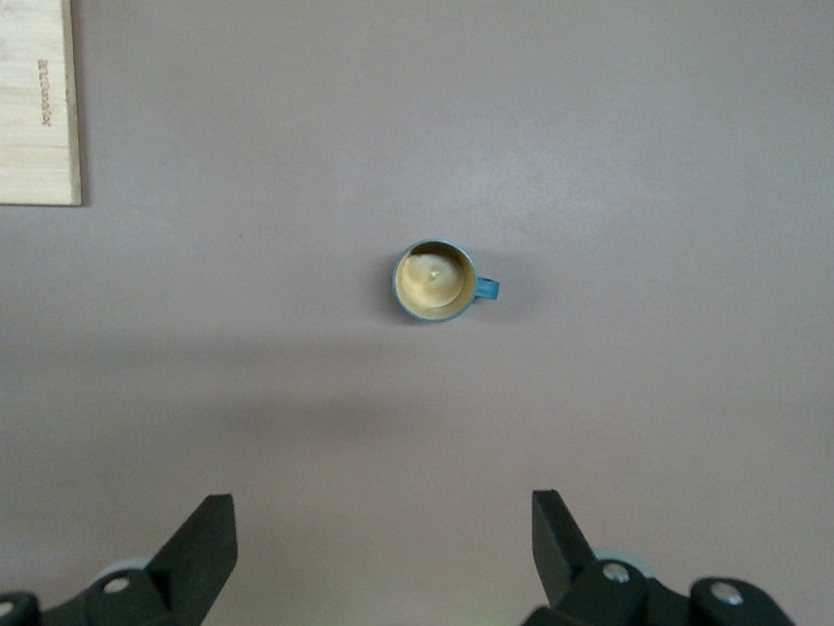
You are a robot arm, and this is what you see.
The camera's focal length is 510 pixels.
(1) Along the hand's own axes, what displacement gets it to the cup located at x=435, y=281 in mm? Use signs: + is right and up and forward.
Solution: [+33, +50, +426]
